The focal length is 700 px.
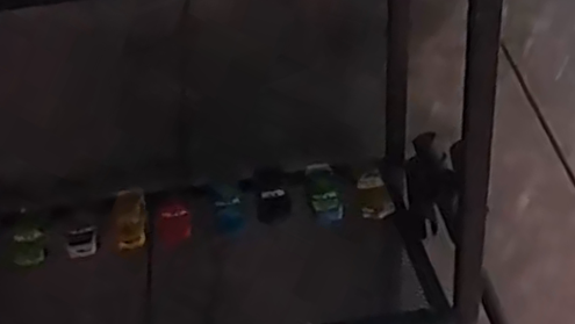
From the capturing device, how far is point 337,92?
0.798 meters

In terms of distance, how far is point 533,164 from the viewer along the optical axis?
901 mm

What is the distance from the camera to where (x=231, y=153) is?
2.571 ft

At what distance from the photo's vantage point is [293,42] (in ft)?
2.407

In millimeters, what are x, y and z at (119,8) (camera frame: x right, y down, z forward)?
(-164, -149, 673)

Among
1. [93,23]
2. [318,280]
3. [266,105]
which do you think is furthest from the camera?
[318,280]

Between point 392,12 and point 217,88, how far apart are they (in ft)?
0.641

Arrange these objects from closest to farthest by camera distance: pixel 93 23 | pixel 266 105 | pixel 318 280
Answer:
1. pixel 93 23
2. pixel 266 105
3. pixel 318 280

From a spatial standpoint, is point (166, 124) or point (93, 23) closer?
point (93, 23)

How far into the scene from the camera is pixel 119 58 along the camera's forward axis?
2.282ft

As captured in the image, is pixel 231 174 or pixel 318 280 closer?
pixel 231 174

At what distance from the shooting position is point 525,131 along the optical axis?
868 millimetres

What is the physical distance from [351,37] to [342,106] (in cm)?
8.3

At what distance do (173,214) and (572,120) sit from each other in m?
0.486

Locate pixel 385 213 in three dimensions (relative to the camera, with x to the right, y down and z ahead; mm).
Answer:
(101, 53, 735)

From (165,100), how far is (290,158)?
163mm

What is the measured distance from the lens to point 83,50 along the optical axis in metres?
0.697

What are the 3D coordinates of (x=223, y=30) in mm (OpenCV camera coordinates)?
(-66, -134, 712)

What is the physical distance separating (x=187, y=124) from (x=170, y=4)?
144mm

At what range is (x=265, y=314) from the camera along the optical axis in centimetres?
98.9

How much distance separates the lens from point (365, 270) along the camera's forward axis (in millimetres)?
949

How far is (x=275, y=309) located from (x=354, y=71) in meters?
0.378
